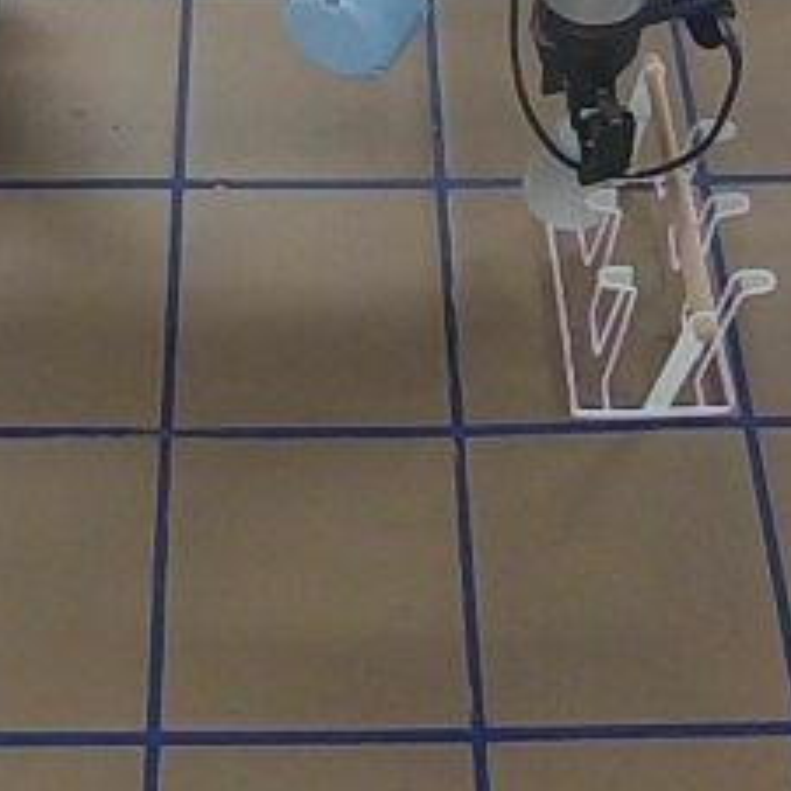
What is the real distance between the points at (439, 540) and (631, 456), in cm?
17.4
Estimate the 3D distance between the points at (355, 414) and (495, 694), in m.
0.243
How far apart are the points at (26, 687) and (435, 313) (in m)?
0.446
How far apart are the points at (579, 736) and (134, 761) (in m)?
0.324
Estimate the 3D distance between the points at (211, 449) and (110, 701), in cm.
20.9
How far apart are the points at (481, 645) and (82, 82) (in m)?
0.630
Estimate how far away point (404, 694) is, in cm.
95.7
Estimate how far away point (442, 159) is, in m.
1.188
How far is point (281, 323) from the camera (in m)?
1.112
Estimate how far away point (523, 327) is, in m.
1.106
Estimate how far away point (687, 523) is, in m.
1.022
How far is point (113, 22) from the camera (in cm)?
127.1
